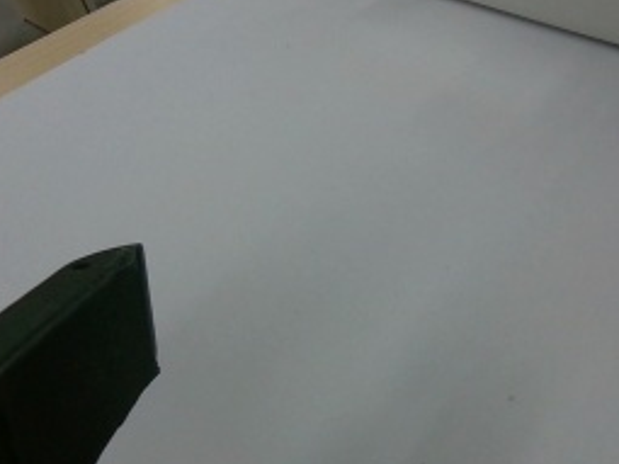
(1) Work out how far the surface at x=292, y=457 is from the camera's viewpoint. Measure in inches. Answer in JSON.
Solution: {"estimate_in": 7.2}
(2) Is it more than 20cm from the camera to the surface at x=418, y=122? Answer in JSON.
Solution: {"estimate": true}
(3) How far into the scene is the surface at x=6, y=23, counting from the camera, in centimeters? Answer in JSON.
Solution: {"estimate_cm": 204.4}
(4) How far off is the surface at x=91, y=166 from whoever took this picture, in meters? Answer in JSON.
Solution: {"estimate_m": 0.302}
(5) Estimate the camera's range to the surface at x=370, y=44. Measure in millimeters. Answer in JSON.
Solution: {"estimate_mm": 348}
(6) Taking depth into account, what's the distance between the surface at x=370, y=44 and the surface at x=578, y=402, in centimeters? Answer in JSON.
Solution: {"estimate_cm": 25.7}
